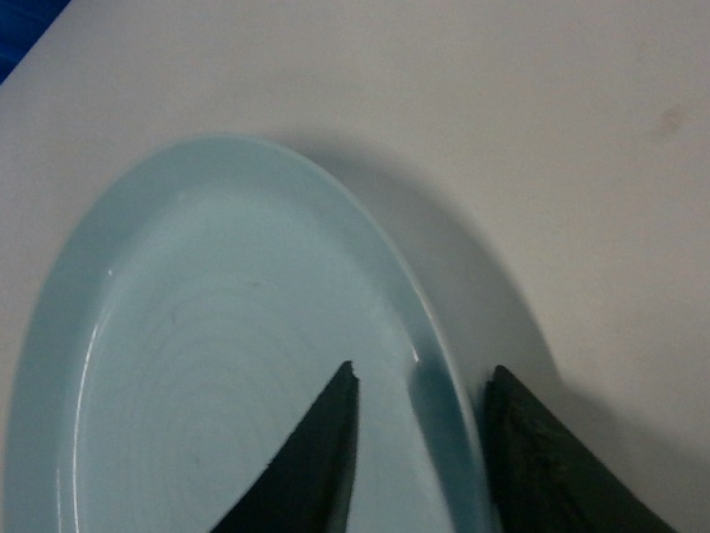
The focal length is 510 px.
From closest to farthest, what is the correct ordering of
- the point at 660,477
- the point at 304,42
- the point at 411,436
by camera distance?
the point at 660,477 < the point at 411,436 < the point at 304,42

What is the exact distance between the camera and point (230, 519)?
0.208ft

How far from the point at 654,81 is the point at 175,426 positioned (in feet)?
0.498

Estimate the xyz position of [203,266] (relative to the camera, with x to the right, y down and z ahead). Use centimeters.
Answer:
(-4.5, 0.0, 15.4)

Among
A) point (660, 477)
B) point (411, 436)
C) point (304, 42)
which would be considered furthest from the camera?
point (304, 42)

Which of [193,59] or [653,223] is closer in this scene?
[653,223]

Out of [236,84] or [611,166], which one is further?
[236,84]

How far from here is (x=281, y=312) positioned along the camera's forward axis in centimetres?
13.4

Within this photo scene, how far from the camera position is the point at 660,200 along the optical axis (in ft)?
0.298

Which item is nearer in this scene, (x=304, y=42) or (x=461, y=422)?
(x=461, y=422)

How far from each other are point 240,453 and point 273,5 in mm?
134

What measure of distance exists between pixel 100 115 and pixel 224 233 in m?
0.111

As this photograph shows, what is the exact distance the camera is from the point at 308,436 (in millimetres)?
77

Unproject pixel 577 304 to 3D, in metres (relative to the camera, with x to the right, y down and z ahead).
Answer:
(0.043, 0.007, 0.097)

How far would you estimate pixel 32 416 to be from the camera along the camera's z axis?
189 mm

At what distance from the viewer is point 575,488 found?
0.221 feet

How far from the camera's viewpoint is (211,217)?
0.154 meters

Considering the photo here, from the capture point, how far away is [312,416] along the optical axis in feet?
0.266

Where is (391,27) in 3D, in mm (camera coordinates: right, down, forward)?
(9, -62, 131)

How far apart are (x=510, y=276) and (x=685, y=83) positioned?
4.8cm

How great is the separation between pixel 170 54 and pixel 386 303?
0.454 feet

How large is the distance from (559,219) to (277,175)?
0.236ft

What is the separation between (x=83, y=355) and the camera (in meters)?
0.191
